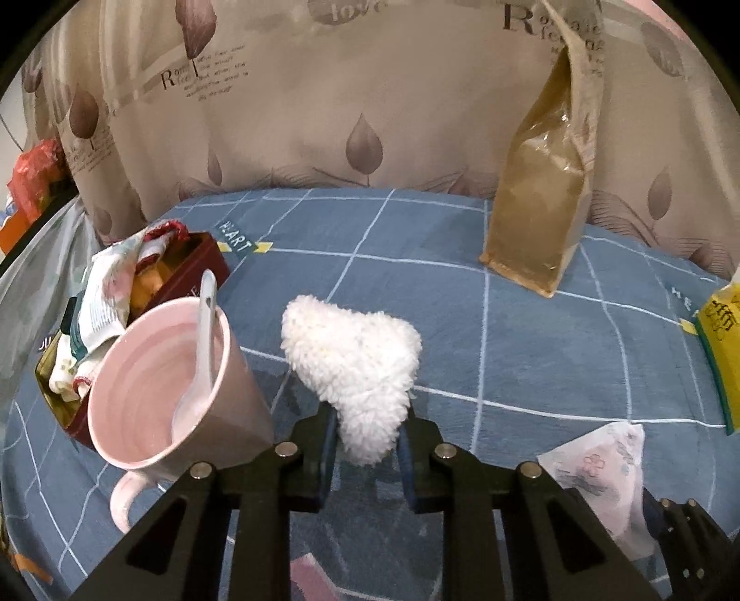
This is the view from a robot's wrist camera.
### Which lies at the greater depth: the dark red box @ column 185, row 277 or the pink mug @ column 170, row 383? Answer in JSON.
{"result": "dark red box"}

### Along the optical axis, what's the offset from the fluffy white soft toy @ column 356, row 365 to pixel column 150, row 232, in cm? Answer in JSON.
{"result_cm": 13.1}

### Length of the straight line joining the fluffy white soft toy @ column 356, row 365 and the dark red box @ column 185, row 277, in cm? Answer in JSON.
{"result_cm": 20.8}

